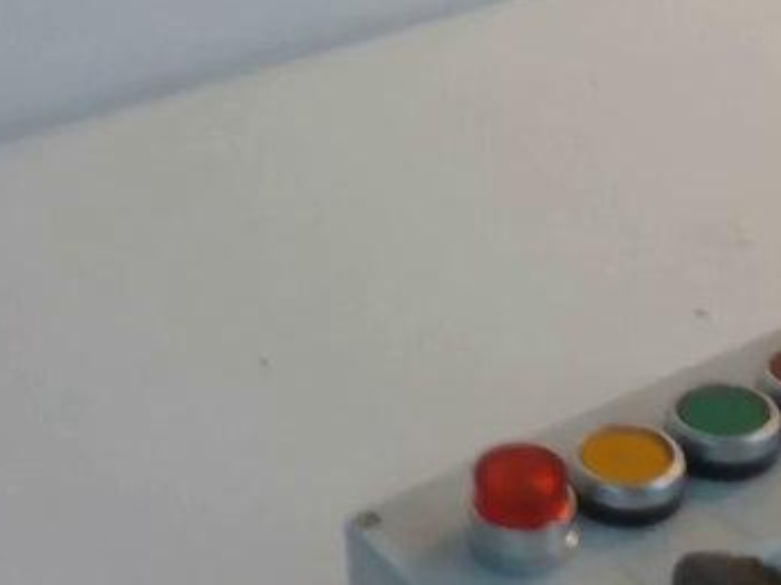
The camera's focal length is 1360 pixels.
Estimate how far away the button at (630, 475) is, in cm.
33.4
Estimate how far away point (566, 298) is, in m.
0.579
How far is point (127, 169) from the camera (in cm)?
74.3
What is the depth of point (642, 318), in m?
0.558
